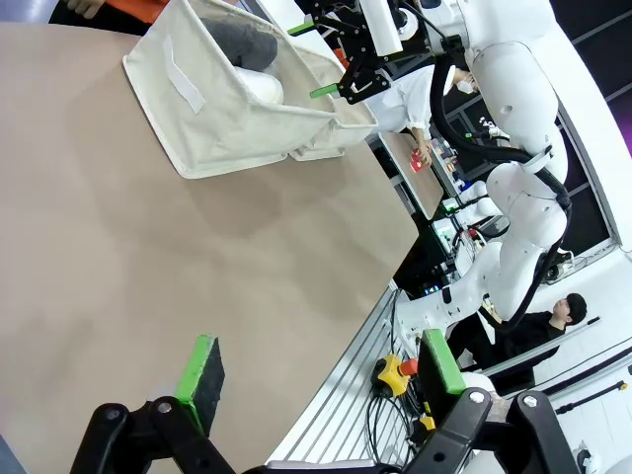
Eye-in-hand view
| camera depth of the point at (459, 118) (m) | 4.15 |
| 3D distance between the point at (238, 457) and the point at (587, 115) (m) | 4.38 |
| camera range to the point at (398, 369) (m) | 0.81 |
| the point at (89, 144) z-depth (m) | 0.32 |
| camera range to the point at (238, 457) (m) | 0.30 |
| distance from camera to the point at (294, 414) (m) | 0.38 |
